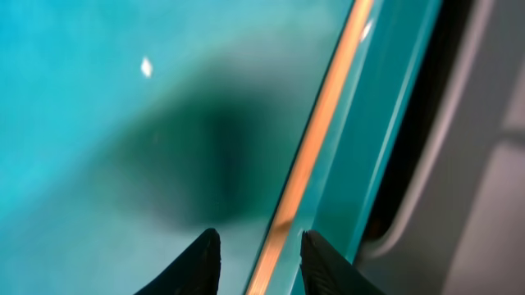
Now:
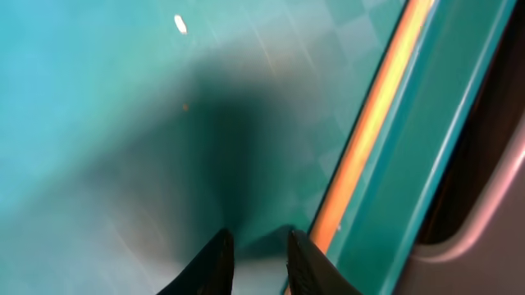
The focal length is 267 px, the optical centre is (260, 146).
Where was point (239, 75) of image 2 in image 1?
[203, 102]
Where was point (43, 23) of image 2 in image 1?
[29, 69]
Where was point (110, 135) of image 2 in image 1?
[94, 160]
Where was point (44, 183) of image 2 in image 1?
[41, 205]
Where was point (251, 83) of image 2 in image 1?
[213, 108]
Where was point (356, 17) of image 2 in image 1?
[302, 45]
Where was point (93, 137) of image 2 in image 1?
[80, 163]
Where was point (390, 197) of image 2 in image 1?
[341, 199]
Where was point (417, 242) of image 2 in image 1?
[363, 239]
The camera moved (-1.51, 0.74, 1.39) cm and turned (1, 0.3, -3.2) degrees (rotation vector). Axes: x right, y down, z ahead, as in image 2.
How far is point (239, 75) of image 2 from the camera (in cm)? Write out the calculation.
In image 1: (203, 102)
Lens distortion: small
With the camera's turn undone = (203, 102) rotated by (-1, -0.3, 3.2) degrees = (204, 104)
Shift in x = 204 - 239 = -35 px
Pixels from centre = 204 - 260 = -56 px
Depth = (focal length * move right - pixels from centre * move ahead) / shift = (267 * (-1.51) - (-56) * 1.39) / (-35) = (-403.17 - (-77.84)) / (-35) = -325.33 / (-35) = 9.3 cm
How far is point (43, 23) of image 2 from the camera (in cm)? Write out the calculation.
In image 1: (29, 69)
Lens distortion: small
With the camera's turn undone = (29, 69) rotated by (-1, -0.3, 3.2) degrees = (32, 61)
Shift in y = 61 - 23 = 38 px
Pixels from centre = 61 - 146 = -85 px
Depth = (focal length * move down - pixels from centre * move ahead) / shift = (267 * 0.74 - (-85) * 1.39) / 38 = (197.58 - (-118.15)) / 38 = 315.73 / 38 = 8.3 cm
